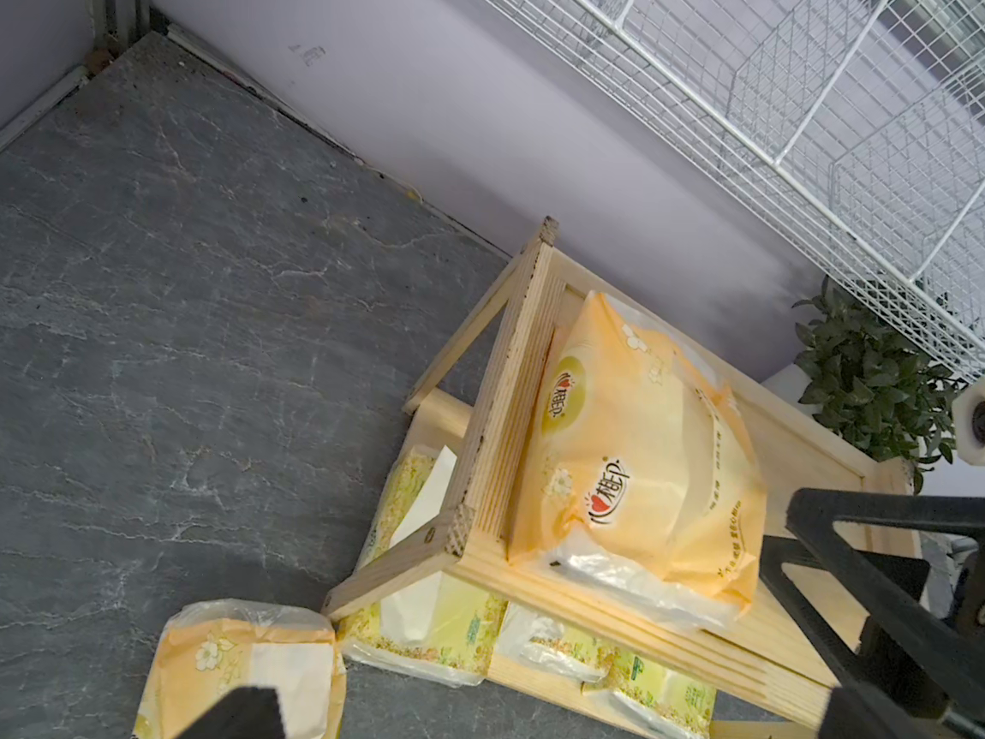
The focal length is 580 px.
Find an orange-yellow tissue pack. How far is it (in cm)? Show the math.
Location: (645, 495)
Edges: (620, 600), (683, 347)
Size in pixels = sqrt((683 - 620)^2 + (600 - 347)^2) = 261 px
Physical size ≈ 11.1 cm
Distance from the camera = focal length * physical size / size in pixels = 580 * 11.1 / 261 = 24.7 cm
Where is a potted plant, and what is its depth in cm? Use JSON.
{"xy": [879, 391], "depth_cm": 50.4}
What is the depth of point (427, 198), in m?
0.601
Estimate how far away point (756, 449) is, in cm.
35.9
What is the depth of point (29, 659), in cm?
31.4
